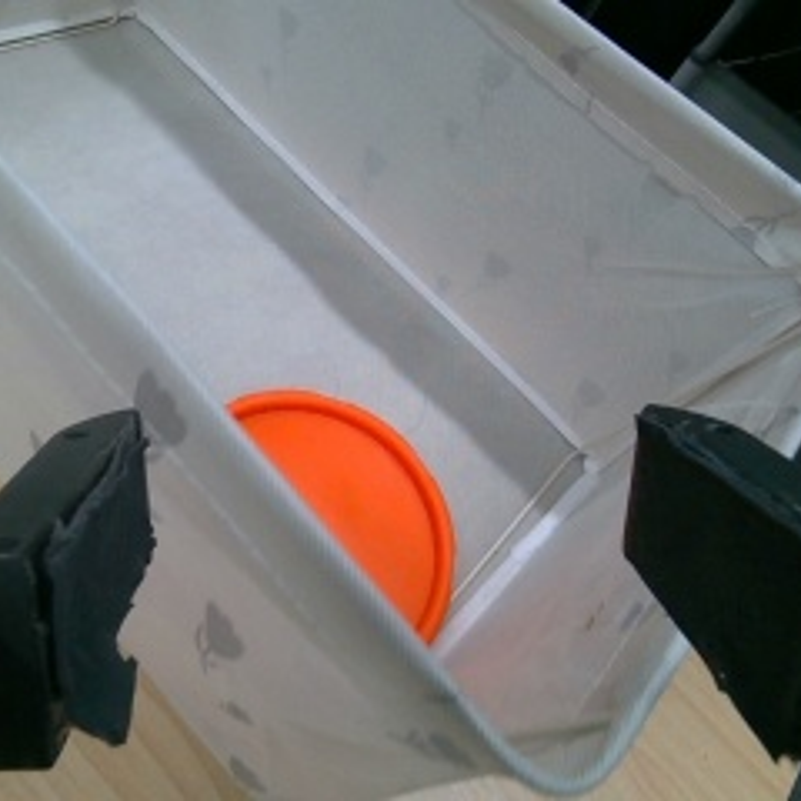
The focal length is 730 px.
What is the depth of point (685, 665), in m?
0.381
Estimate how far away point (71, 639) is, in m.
0.072
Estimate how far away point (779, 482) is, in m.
0.076
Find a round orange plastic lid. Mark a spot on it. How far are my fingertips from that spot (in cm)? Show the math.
Where the fingertips would meet: pixel (386, 456), depth: about 11.2 cm
Round orange plastic lid: pixel (362, 478), depth: about 34.2 cm
Ahead = object depth - fingertip depth = 34.2 - 11.2 = 23.0 cm
Right of the fingertips: about 0.7 cm
Down from the fingertips: about 2.8 cm
Total distance = sqrt(ahead^2 + right^2 + down^2) = sqrt(23.0^2 + 0.7^2 + 2.8^2) = 23.2 cm
